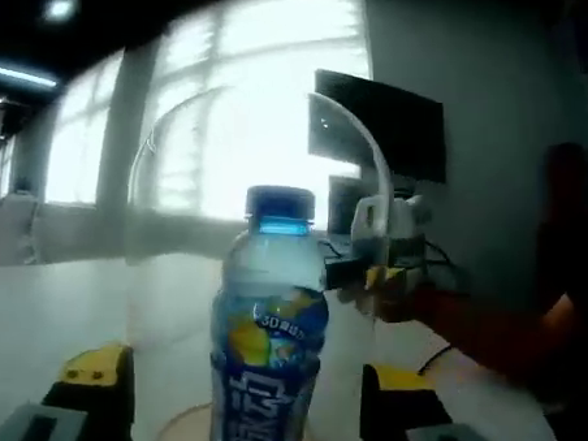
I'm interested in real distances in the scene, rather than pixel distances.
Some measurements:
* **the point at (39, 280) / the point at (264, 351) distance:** 0.730 metres
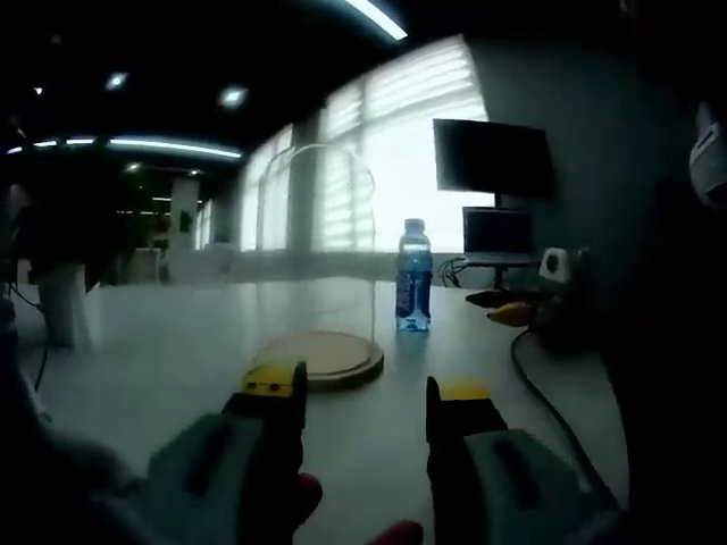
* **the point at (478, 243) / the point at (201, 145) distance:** 4.293 metres
